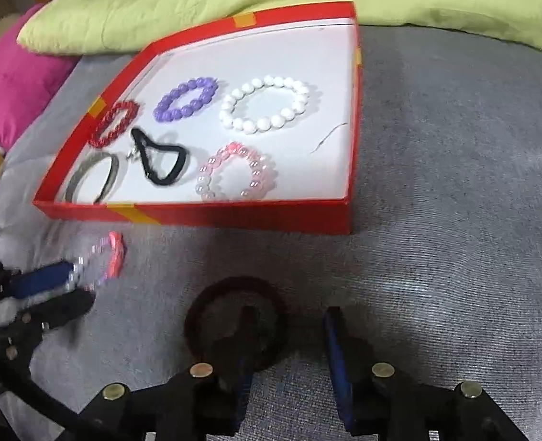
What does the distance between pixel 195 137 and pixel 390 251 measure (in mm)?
156

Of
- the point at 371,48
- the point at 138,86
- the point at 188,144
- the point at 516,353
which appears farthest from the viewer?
the point at 138,86

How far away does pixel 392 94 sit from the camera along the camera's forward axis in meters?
0.19

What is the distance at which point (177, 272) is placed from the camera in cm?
15.6

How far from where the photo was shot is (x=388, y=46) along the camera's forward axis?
0.23 m

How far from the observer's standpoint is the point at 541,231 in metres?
0.12

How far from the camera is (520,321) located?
97mm

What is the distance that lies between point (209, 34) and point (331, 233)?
307mm

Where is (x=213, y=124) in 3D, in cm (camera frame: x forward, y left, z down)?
(21.1, 4.4, -7.2)

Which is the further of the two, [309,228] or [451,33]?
[451,33]

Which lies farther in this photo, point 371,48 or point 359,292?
point 371,48

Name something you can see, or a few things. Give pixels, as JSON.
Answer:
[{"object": "magenta cushion", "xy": [11, 87]}]

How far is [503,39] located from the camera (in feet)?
0.73

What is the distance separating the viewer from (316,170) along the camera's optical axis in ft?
0.54

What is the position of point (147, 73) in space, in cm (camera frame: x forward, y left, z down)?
(31.7, 15.8, -18.7)

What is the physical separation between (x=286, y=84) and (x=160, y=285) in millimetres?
167

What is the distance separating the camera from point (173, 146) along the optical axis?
20.0 cm

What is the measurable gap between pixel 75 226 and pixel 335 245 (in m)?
0.20
